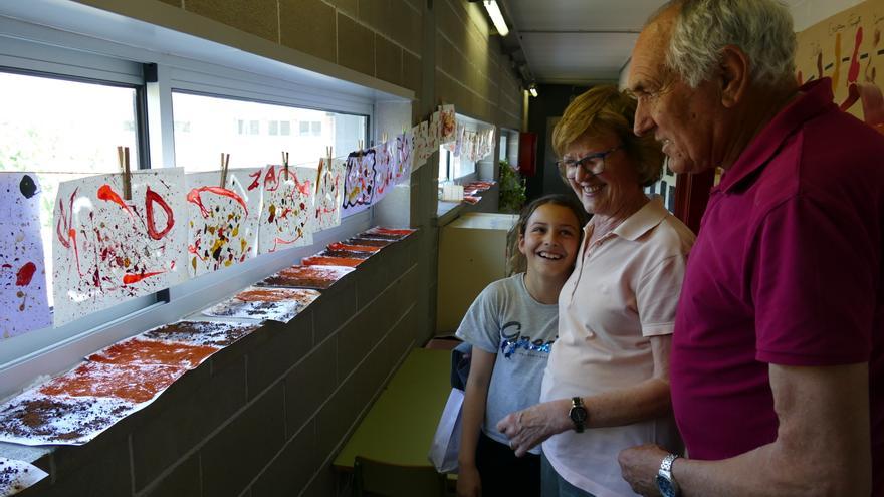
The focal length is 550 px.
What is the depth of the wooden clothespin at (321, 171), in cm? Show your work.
Edge pixels: (327, 145), (317, 192)
Physical size ≈ 17.7 cm
Size in pixels = √((327 − 317)² + (192 − 145)²) = 48 px
Depth = focal length × physical size ÷ size in pixels = 550 × 17.7 ÷ 48 = 202.8 cm
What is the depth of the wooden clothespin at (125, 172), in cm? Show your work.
Edge pixels: (122, 145), (126, 200)
Physical size ≈ 10.9 cm
Size in pixels = √((126 − 122)² + (200 − 145)²) = 55 px
Depth = focal length × physical size ÷ size in pixels = 550 × 10.9 ÷ 55 = 109.0 cm
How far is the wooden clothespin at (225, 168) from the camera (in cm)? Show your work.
Edge pixels: (227, 152), (222, 187)
Physical size ≈ 9.2 cm
Size in pixels = √((227 − 222)² + (187 − 152)²) = 35 px
Depth = focal length × physical size ÷ size in pixels = 550 × 9.2 ÷ 35 = 144.6 cm
